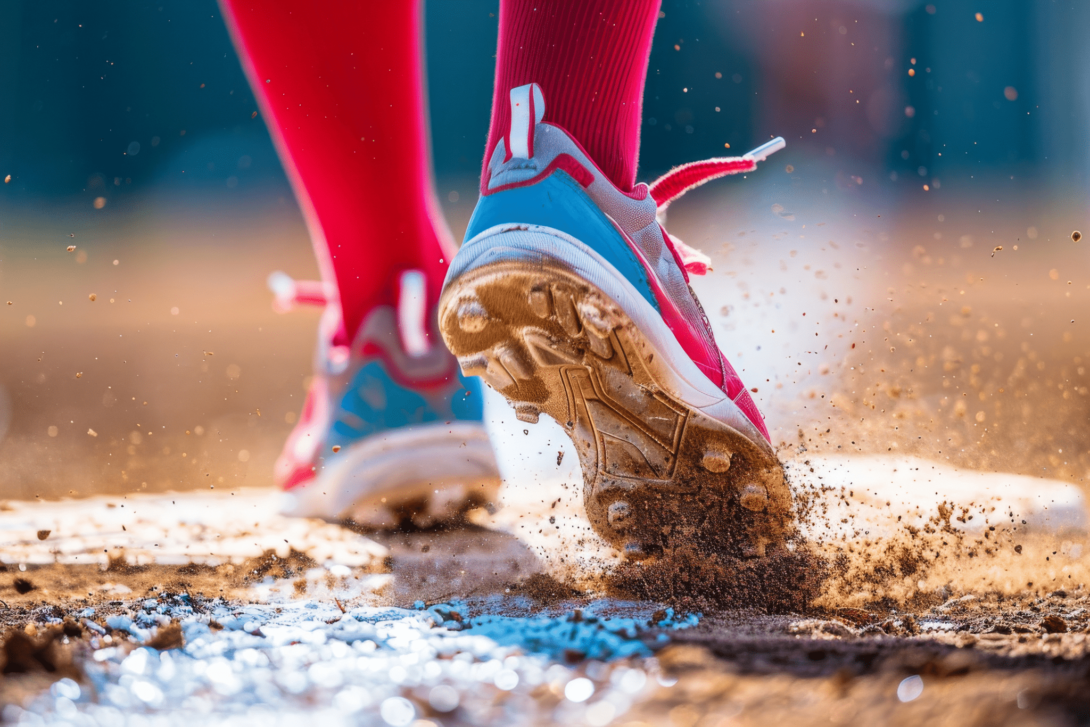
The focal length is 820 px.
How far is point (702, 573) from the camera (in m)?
0.42
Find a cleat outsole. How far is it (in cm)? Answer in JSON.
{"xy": [616, 412], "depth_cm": 41.6}
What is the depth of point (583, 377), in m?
0.40
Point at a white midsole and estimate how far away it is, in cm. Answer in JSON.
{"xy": [626, 298], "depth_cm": 37.8}
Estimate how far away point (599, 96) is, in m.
0.43
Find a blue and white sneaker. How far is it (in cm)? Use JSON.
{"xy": [613, 343], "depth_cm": 38.0}
